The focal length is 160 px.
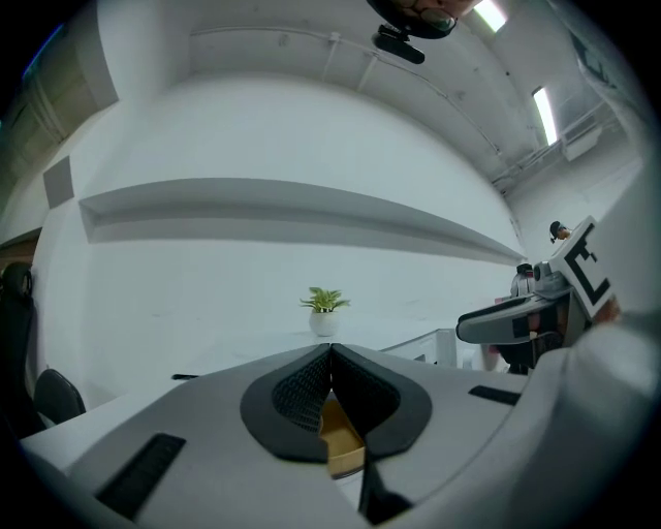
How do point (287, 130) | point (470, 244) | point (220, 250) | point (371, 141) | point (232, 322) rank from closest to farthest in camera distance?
point (232, 322)
point (220, 250)
point (287, 130)
point (371, 141)
point (470, 244)

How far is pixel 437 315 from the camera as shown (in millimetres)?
741

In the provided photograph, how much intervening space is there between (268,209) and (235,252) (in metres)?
0.22

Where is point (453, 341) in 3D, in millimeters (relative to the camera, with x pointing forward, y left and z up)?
(203, -206, -127)

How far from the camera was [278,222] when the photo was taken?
1.984 ft

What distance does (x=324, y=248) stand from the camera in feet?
2.09

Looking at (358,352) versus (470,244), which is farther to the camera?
(470,244)

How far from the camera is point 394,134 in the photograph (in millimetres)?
831

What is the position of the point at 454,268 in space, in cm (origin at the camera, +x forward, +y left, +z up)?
(90.7, -86.2, -2.1)

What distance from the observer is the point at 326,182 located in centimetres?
53.1

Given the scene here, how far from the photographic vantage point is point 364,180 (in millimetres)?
595

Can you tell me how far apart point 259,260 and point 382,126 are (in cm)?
115.2

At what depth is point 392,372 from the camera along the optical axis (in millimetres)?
63

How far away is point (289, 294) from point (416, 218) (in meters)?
0.73

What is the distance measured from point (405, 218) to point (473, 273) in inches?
33.87

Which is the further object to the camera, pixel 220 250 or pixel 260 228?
pixel 260 228

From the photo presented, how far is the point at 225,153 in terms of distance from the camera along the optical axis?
1.450ft
